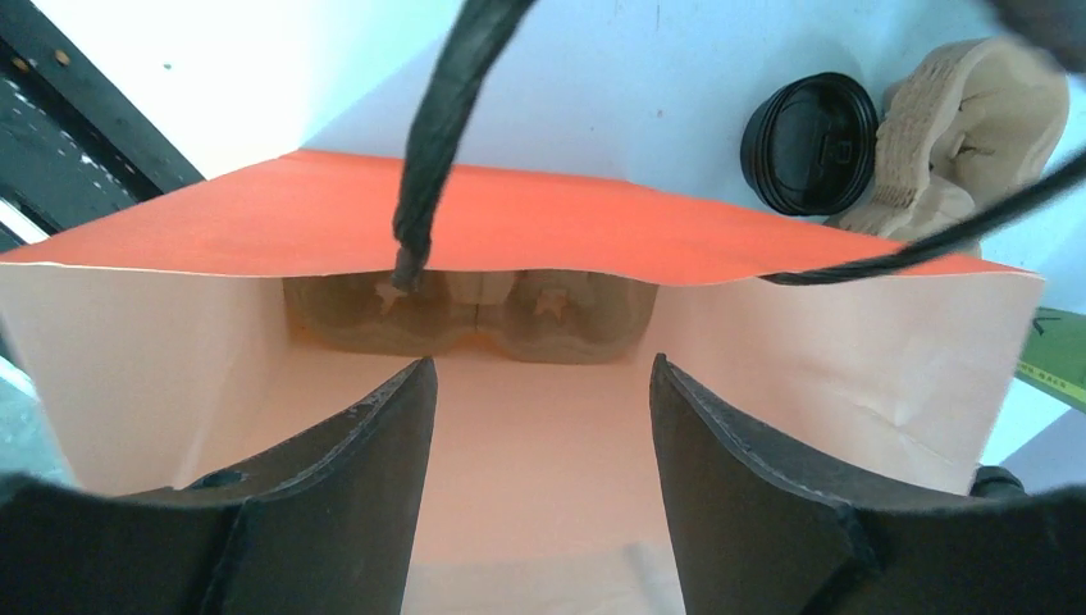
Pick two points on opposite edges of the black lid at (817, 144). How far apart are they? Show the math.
True span ≈ 9.2 cm
Edge pixels: (742, 144), (874, 144)
Apparent span = 874 - 742 = 132 px
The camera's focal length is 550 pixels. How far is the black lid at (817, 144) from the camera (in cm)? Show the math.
Depth = focal length × true span / apparent span = 550 × 9.2 / 132 = 38.3 cm
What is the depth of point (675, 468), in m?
0.121
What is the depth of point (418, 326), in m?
0.341
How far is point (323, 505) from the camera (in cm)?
7.4
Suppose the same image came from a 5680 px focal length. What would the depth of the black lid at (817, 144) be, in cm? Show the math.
Depth = focal length × true span / apparent span = 5680 × 9.2 / 132 = 395.9 cm
